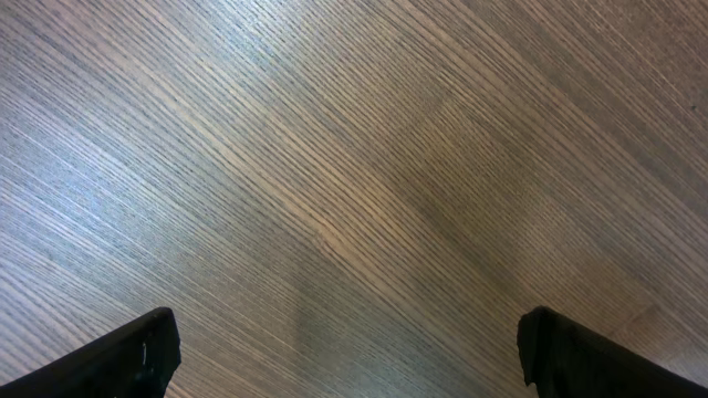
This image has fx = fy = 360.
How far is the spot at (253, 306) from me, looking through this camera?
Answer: 0.195 m.
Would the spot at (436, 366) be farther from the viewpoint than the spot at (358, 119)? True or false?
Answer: True.
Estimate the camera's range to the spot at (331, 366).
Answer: 0.205 m.
